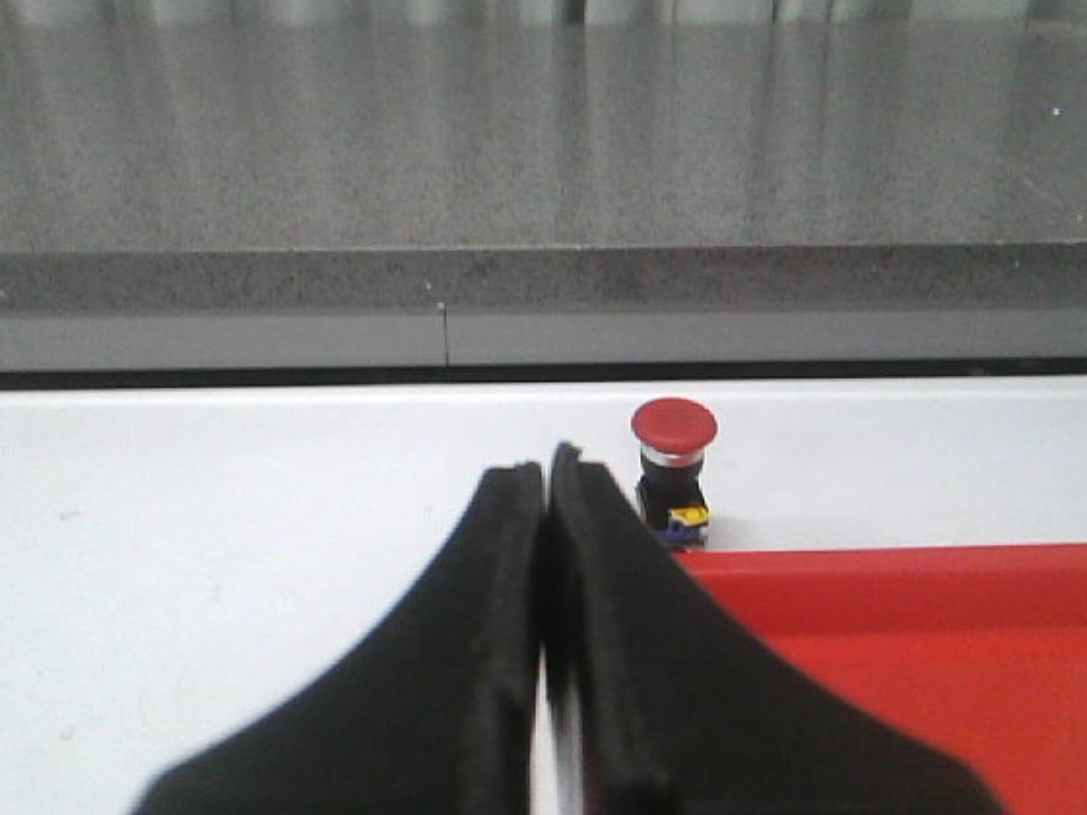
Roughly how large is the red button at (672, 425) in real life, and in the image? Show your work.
Physical size ≈ 3.8 cm
Endpoints: (631, 425), (717, 425)
Size in pixels = 717 - 631 = 86 px
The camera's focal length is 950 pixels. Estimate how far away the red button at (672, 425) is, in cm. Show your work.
Depth = focal length · physical size / size in pixels = 950 · 3.8 / 86 = 42.0 cm
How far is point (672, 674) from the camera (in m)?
0.072
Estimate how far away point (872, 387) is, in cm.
59.4
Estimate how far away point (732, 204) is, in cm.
61.1
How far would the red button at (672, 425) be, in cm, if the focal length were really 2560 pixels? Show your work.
Depth = focal length · physical size / size in pixels = 2560 · 3.8 / 86 = 113.1 cm
